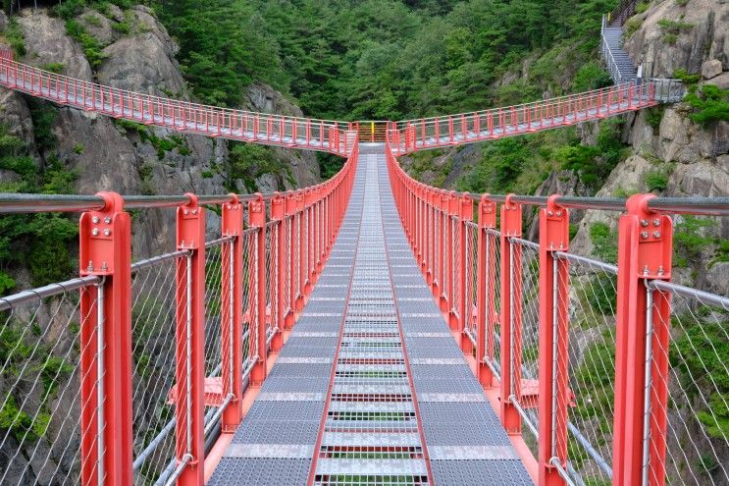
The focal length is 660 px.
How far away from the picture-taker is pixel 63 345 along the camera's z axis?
17453mm

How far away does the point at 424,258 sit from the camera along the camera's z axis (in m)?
10.3

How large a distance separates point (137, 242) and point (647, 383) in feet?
72.4

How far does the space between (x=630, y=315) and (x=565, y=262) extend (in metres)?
0.95

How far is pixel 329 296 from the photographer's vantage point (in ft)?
28.0

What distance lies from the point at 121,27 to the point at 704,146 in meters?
23.5

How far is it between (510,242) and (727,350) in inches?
433

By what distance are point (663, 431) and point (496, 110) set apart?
3490cm

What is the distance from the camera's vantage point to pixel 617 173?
21859mm

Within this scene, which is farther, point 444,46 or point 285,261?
point 444,46

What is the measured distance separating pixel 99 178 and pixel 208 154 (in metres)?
6.93

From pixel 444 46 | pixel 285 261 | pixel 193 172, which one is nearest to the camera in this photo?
pixel 285 261

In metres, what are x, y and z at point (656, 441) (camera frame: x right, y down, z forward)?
(0.92, 0.63, 2.07)

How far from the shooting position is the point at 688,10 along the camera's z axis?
875 inches

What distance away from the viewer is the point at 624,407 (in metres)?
2.15

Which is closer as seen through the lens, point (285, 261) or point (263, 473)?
point (263, 473)

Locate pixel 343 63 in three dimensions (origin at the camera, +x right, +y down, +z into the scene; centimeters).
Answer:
(-178, -1549, 5653)

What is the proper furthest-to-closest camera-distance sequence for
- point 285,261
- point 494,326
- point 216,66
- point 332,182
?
point 216,66
point 332,182
point 285,261
point 494,326

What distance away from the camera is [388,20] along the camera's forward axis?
65.8m

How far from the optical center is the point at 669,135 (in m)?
21.1

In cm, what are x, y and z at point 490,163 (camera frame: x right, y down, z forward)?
(596, -377, 3111)

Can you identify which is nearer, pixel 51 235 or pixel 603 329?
pixel 603 329

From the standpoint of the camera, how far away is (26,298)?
1666 mm
